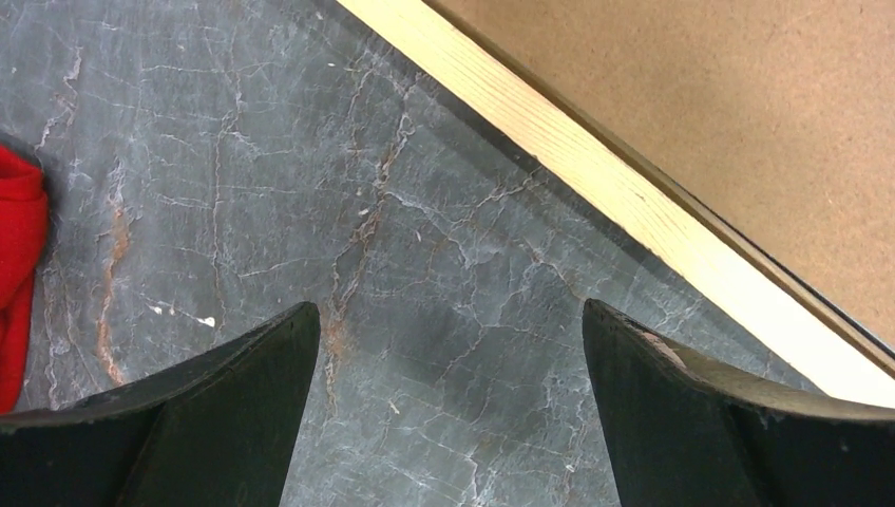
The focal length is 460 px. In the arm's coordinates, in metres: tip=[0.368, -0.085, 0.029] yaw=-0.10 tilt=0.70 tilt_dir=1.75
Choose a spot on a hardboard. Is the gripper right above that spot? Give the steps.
Hardboard: pixel (741, 89)
Spot straight below the gripper: (459, 296)
Gap right in the picture ≈ 0.082 m
Gap up in the picture ≈ 0.067 m
Picture right, in the arm's axes = (cos(yaw), sin(yaw)) = (cos(-0.10), sin(-0.10)) = (0.995, -0.100)
Picture up, in the arm's axes = (-sin(yaw), cos(yaw)) = (0.100, 0.995)
Move = gap right · picture right + gap up · picture up = 0.082 · (0.995, -0.100) + 0.067 · (0.100, 0.995) = (0.088, 0.058) m
Target = tip + move = (0.368, -0.085) + (0.088, 0.058) = (0.456, -0.027) m
Length of the move = √(0.088² + 0.058²) = 0.105 m
Lined up (within 0.02 m)? 0.105 ≥ 0.02, so no
